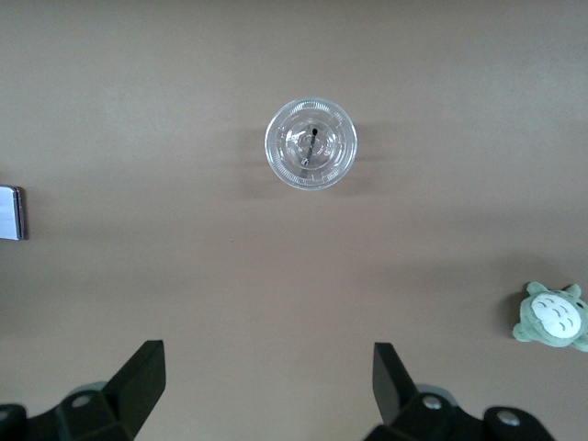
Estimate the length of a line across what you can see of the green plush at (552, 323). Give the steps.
True span ≈ 8.0 cm
Opposite edges: (549, 345), (557, 290)
Apparent span = √((557 − 549)² + (345 − 290)²) = 56 px
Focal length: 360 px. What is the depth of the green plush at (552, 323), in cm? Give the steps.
Distance from the camera = focal length × true span / apparent span = 360 × 8.0 / 56 = 51.4 cm
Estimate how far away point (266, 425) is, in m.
0.619
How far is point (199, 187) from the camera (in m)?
0.544
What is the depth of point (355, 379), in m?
0.590
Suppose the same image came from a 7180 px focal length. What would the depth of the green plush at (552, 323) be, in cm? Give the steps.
Distance from the camera = focal length × true span / apparent span = 7180 × 8.0 / 56 = 1025.7 cm
